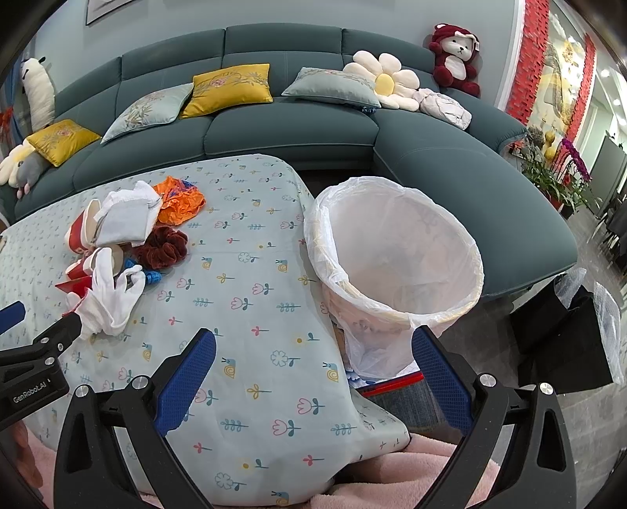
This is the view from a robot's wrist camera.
The white-lined bin at pixel (396, 255) is it farther from camera than the glove at pixel (110, 294)? (yes/no)
Yes.

How far away does the surface at (361, 194) sit from the point where this was shot?
About 37.0 cm.

Depth to the surface at (217, 219), please.
About 33.9 cm.

dist the surface at (463, 157) to the white-lined bin at pixel (396, 255)?
About 55.9 cm.

What distance separates the surface at (383, 82) from the camera?
About 109.8 cm.

